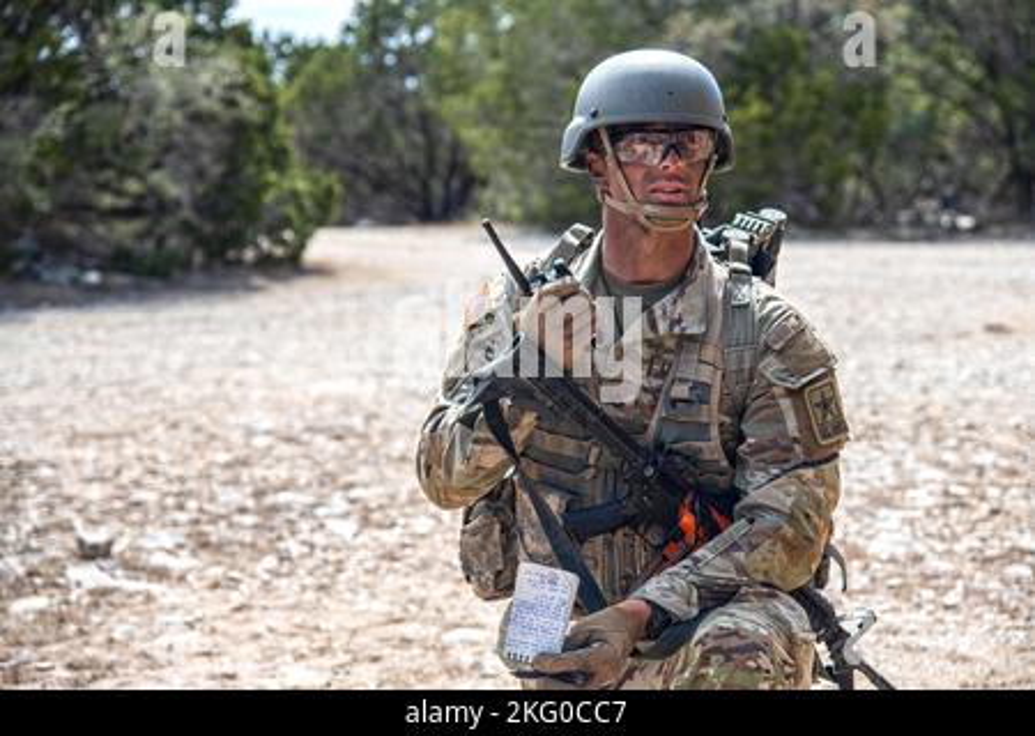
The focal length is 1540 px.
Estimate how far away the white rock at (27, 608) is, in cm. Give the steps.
Endpoints: (8, 611), (51, 602)
Actual span ≈ 16.0 cm
Apparent span = √((51 − 8)² + (611 − 602)²) = 44 px
Depth = focal length × actual span / apparent span = 1540 × 16.0 / 44 = 560.0 cm
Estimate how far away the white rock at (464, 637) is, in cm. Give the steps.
Endpoints: (441, 636), (487, 636)
Actual span ≈ 15.4 cm
Apparent span = 487 − 441 = 46 px
Depth = focal length × actual span / apparent span = 1540 × 15.4 / 46 = 515.6 cm
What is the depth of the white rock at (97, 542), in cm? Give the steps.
Endpoints: (75, 541), (115, 541)
Actual span ≈ 16.0 cm
Apparent span = 115 − 75 = 40 px
Depth = focal length × actual span / apparent span = 1540 × 16.0 / 40 = 616.0 cm
